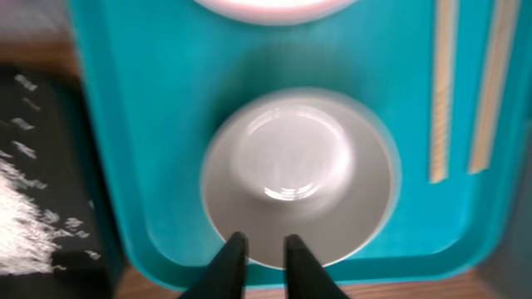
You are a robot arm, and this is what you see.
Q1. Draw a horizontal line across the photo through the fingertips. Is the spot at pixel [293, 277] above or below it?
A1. below

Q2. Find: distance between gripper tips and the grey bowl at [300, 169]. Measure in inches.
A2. 4.8

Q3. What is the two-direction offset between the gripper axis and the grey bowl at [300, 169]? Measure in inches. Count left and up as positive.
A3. (-1.0, -1.4)

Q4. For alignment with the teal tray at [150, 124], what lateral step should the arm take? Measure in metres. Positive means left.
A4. 0.087

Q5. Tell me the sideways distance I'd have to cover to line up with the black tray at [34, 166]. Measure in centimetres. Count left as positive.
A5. 18.5

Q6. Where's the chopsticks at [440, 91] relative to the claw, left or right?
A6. right

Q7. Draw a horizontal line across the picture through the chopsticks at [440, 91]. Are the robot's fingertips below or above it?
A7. below

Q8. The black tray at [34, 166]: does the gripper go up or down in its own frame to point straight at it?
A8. down

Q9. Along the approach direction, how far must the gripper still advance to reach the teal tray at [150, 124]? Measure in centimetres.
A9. 11.8

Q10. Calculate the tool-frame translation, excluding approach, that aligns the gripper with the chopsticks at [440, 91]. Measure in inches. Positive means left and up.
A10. (-5.0, 1.0)

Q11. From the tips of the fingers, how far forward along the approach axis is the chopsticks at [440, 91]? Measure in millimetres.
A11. 125

